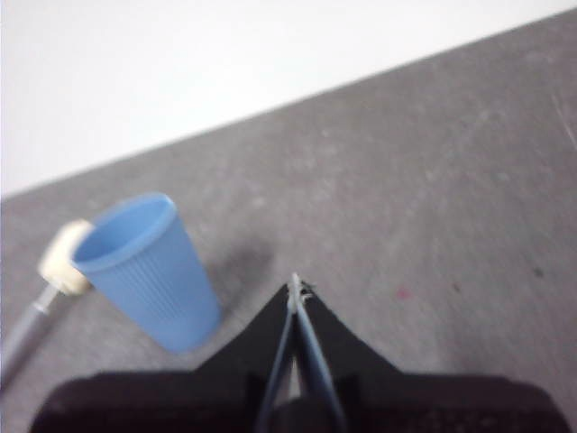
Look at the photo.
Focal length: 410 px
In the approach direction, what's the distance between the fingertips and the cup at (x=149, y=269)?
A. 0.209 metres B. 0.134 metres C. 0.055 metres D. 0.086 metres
B
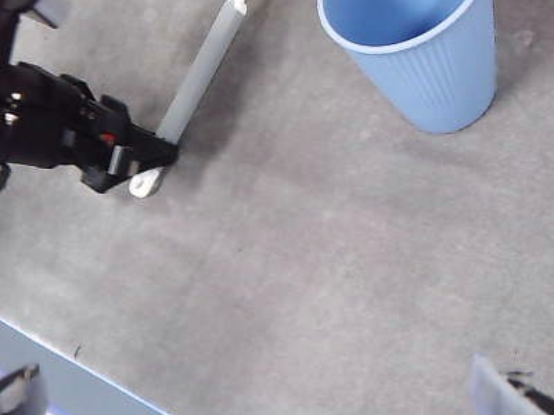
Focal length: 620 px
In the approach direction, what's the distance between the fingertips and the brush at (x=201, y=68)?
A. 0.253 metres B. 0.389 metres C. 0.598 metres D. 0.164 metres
B
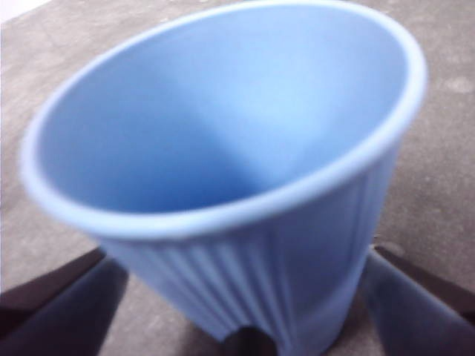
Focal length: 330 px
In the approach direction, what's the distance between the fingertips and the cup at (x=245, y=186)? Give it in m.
0.017 metres
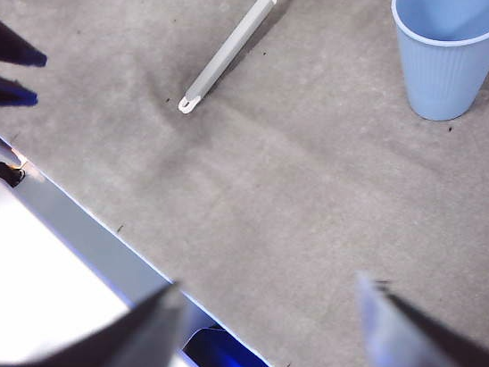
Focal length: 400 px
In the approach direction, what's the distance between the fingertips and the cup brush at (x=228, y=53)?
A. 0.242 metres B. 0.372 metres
B
